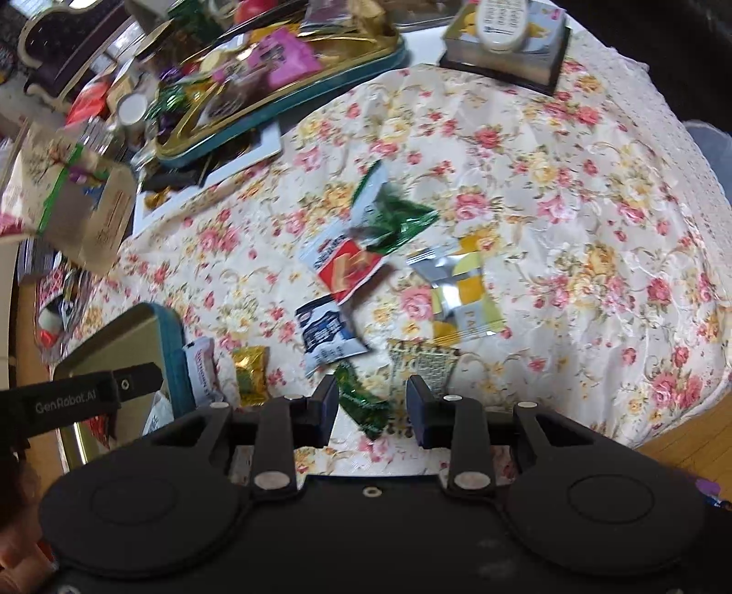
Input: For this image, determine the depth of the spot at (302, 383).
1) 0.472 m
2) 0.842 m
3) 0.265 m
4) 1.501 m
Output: 3) 0.265 m
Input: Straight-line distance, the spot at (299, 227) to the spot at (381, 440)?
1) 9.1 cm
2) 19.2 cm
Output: 2) 19.2 cm
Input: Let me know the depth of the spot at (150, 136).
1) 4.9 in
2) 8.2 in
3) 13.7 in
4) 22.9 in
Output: 3) 13.7 in
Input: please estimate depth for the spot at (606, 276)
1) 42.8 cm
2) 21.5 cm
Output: 2) 21.5 cm
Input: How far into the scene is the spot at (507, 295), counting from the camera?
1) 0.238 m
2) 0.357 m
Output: 1) 0.238 m
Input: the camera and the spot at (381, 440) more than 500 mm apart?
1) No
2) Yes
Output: 1) No
